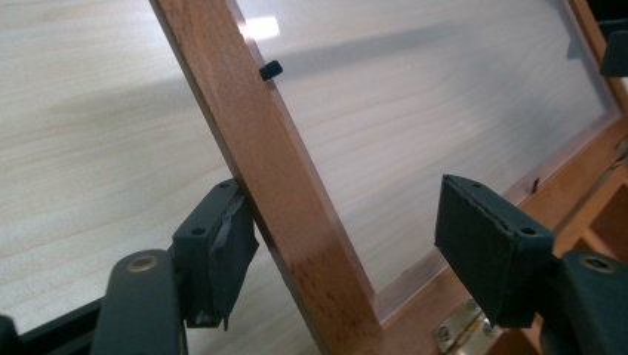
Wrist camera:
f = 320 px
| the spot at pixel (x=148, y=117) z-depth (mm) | 164 |
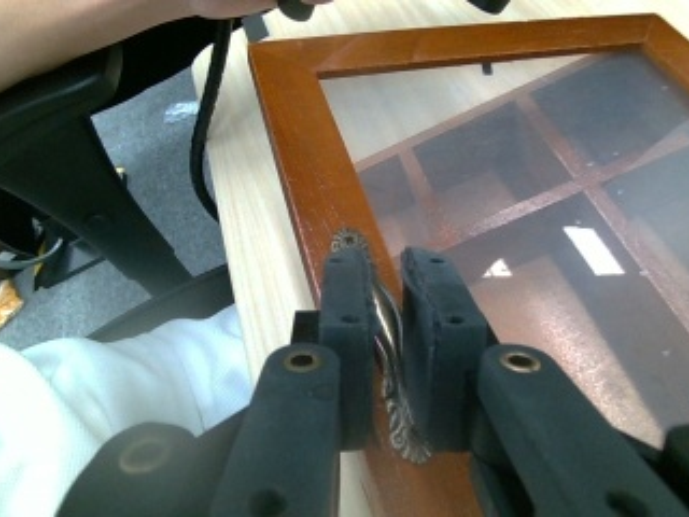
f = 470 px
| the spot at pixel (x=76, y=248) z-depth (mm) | 1530 |
